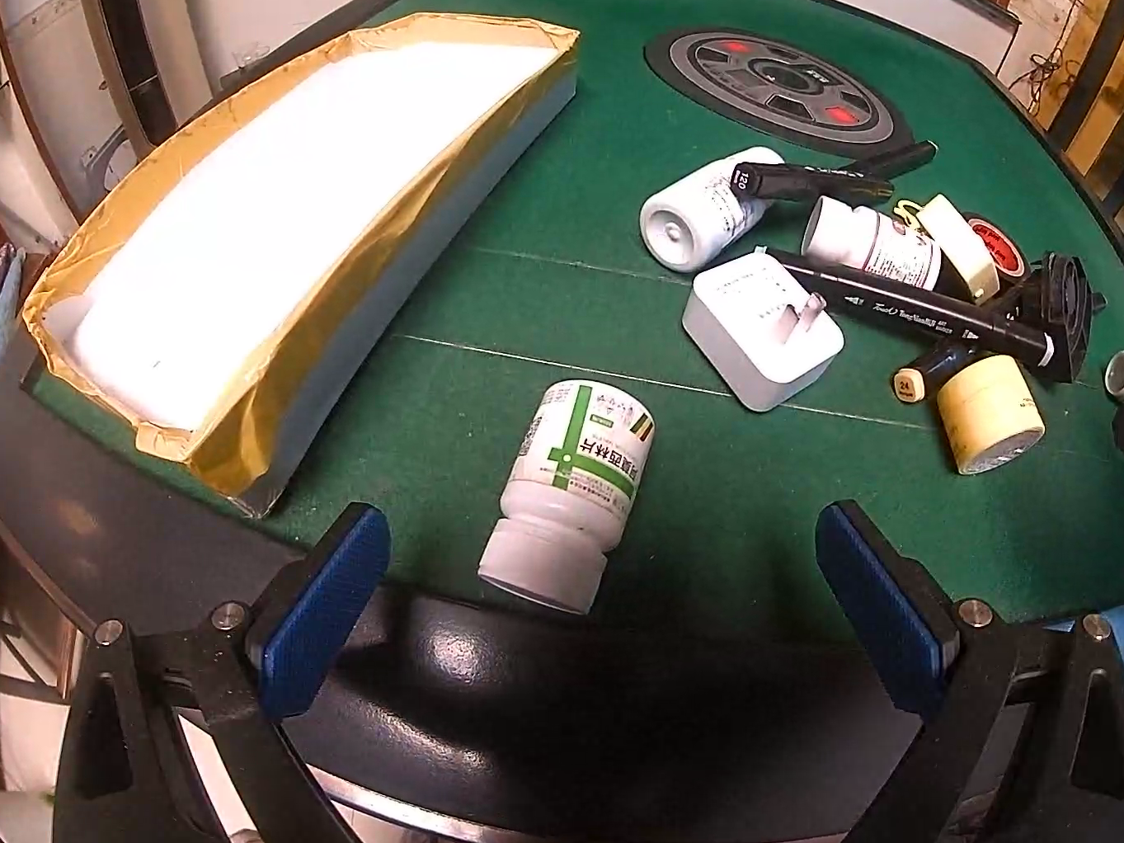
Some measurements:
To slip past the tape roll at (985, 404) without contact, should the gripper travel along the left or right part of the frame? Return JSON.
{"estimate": "left"}
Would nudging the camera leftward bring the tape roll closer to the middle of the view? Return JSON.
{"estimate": "no"}
